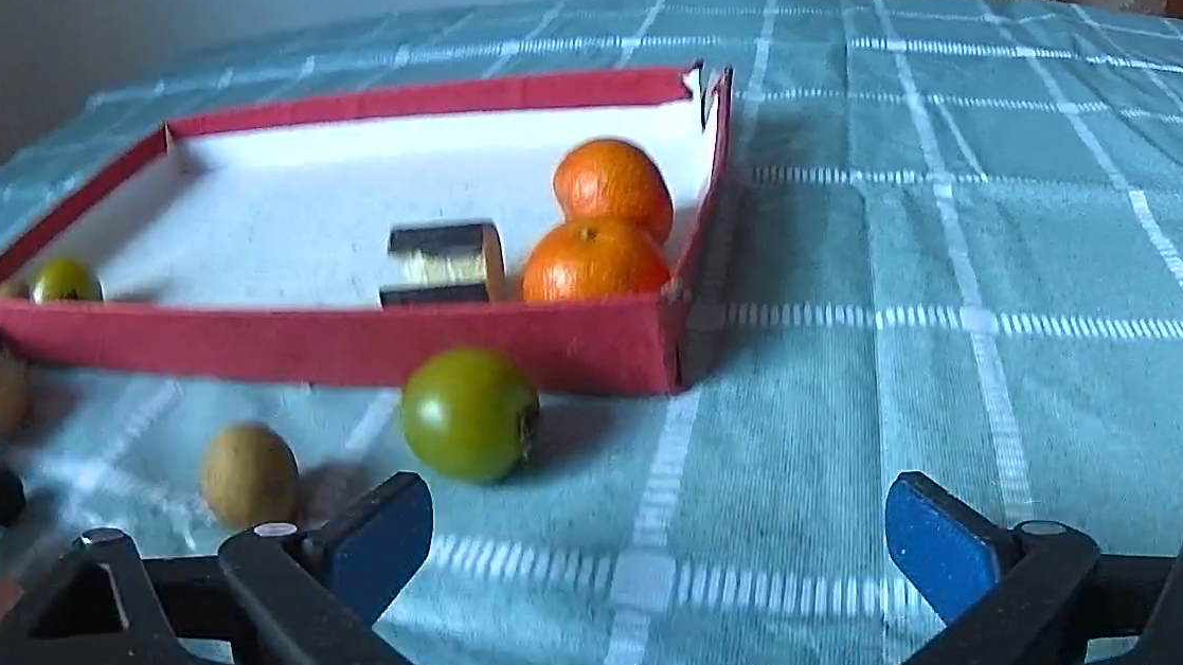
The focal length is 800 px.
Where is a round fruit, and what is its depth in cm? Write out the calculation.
Location: (470, 408)
Edges: (401, 396), (535, 430)
Span in pixels = √((535 - 401)² + (430 - 396)²) = 138 px
True span ≈ 3.5 cm
Distance from the camera = focal length × true span / span in pixels = 800 × 3.5 / 138 = 20.3 cm
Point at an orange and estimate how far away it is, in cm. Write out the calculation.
Location: (606, 178)
Edges: (556, 169), (672, 200)
Span in pixels = √((672 - 556)² + (200 - 169)²) = 120 px
True span ≈ 4.1 cm
Distance from the camera = focal length × true span / span in pixels = 800 × 4.1 / 120 = 27.3 cm
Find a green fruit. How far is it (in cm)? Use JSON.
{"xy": [65, 279], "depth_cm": 25.4}
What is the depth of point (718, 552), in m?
0.174
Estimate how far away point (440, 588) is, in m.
0.169
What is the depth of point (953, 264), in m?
0.268
